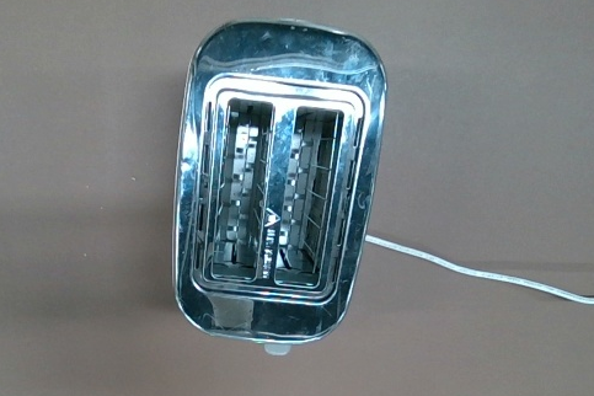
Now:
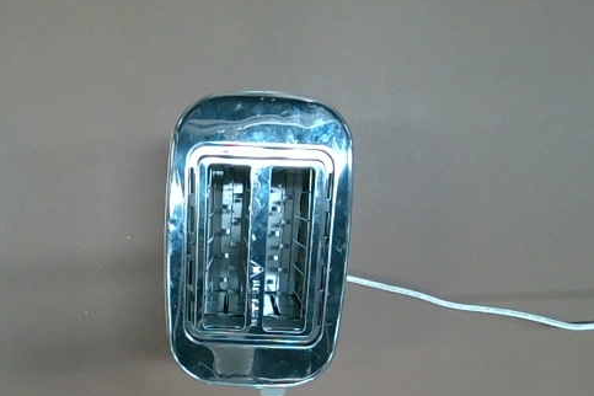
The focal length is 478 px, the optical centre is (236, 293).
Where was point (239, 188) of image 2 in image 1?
[254, 132]
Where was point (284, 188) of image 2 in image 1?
[302, 135]
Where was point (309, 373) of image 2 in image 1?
[319, 330]
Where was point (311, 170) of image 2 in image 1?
[339, 113]
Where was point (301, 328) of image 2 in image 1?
[314, 284]
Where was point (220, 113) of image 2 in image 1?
[245, 42]
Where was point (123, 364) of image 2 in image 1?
[122, 311]
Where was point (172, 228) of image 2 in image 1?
[185, 167]
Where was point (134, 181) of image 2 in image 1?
[142, 117]
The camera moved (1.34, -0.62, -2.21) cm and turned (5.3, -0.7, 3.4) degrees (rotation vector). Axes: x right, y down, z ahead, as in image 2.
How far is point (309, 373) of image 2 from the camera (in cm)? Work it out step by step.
In image 1: (319, 330)
Lens distortion: small
Without the rotation = (319, 330) rotated by (-5.3, 0.7, -3.4) degrees = (329, 370)
Shift in x = 329 − 309 = 20 px
Pixels from centre = 329 − 236 = 93 px
Depth = (focal length × move right − pixels from centre × move ahead) ÷ shift = (478 × 1.34 − 93 × (-2.21)) ÷ 20 = (640.52 − (-205.53)) ÷ 20 = 846.05 ÷ 20 = 42.3 cm
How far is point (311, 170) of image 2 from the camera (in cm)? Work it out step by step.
In image 1: (339, 113)
Lens distortion: small
Without the rotation = (339, 113) rotated by (-5.3, 0.7, -3.4) degrees = (333, 156)
Shift in x = 333 − 311 = 22 px
Pixels from centre = 333 − 236 = 97 px
Depth = (focal length × move right − pixels from centre × move ahead) ÷ shift = (478 × 1.34 − 97 × (-2.21)) ÷ 22 = (640.52 − (-214.37)) ÷ 22 = 854.89 ÷ 22 = 38.9 cm
